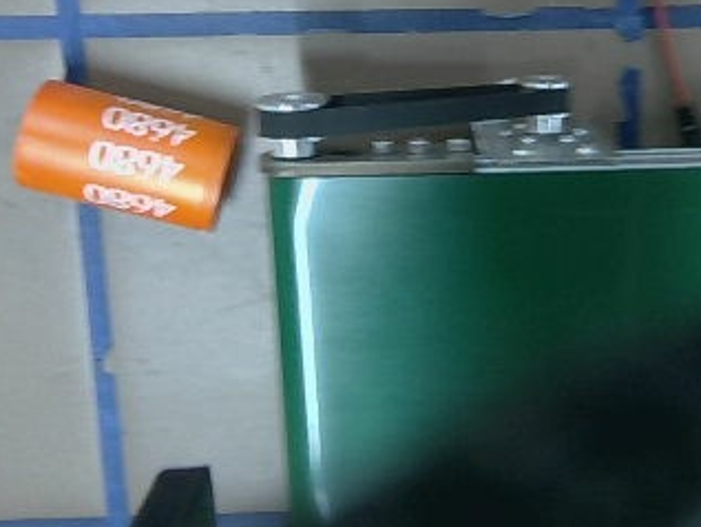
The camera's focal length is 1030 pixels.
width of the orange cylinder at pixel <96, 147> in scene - 44 mm
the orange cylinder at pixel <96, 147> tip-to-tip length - 83 mm
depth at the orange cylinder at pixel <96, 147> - 406 mm
